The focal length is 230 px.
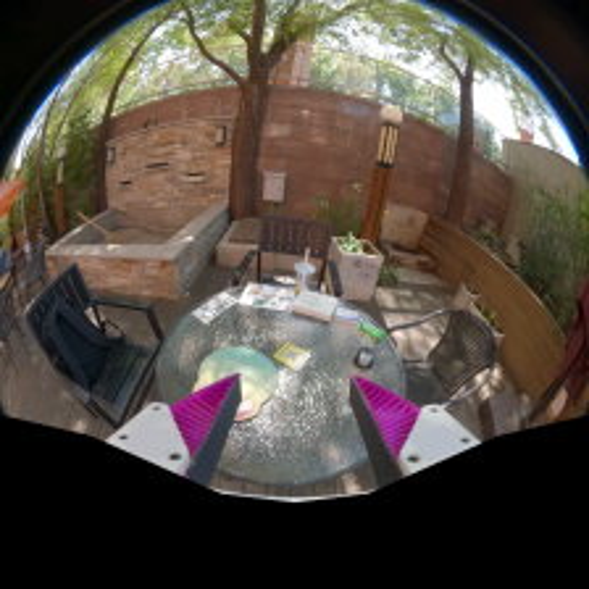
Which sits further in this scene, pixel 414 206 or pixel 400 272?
pixel 414 206

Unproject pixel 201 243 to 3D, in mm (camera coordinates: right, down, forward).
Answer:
(-1027, -555, 2341)

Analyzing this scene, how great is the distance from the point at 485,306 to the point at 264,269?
9.013 ft

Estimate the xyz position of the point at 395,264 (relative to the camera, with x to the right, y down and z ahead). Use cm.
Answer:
(149.5, -43.8, 317.1)

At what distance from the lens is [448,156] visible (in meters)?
2.846

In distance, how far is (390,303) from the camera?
2341 millimetres

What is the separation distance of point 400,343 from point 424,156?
3243 mm

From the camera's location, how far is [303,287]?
0.963 meters

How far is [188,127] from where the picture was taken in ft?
8.153

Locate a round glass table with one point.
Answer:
(261, 445)

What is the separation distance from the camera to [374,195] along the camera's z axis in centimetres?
225.6

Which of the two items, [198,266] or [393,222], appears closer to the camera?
[198,266]

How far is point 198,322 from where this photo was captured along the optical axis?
2.498 feet

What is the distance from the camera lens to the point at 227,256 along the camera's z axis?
253.1 cm

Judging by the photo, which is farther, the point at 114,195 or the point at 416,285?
the point at 114,195

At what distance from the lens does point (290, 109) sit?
2636 mm

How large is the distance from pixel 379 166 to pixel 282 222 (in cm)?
143.3

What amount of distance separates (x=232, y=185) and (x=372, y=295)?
2.445 meters
